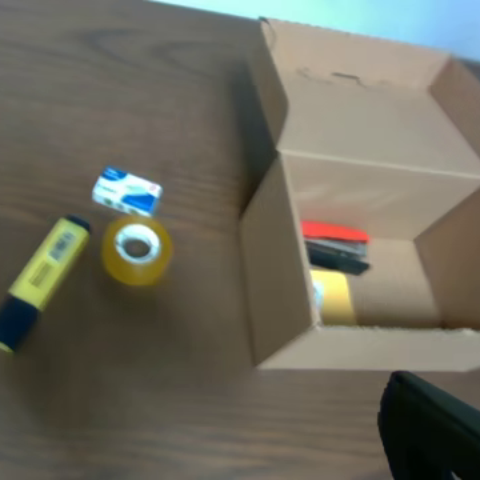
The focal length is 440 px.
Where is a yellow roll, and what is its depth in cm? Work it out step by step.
Position in the image: (138, 242)
Opposite edges: (102, 250), (171, 250)
Size in the image = 171 - 102 = 69 px
Real size ≈ 5.5 cm
Distance from the camera = focal length × real size / size in the image = 440 × 5.5 / 69 = 35.1 cm
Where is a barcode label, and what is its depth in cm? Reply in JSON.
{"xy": [66, 238], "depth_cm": 34.1}
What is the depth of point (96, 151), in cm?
40.9
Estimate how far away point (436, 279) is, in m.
0.401
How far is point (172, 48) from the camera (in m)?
0.511
